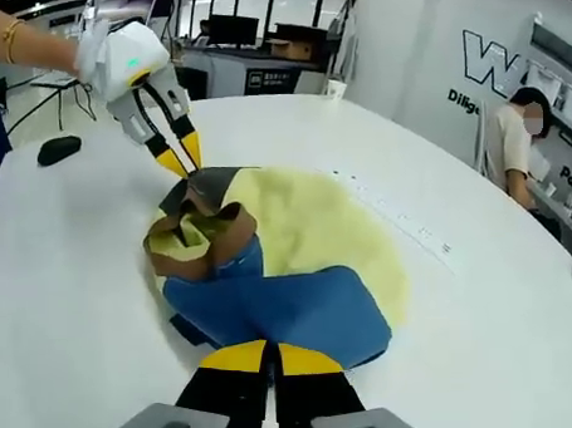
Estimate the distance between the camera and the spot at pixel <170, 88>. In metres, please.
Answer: 0.248 m
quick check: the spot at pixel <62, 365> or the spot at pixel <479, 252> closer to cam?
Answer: The spot at pixel <62, 365>
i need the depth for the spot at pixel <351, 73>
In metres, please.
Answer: 2.300 m
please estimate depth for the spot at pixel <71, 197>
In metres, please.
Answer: 0.289 m
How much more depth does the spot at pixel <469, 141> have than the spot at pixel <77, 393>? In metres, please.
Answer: 1.872 m
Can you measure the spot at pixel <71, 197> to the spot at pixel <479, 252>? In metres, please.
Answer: 0.659 m
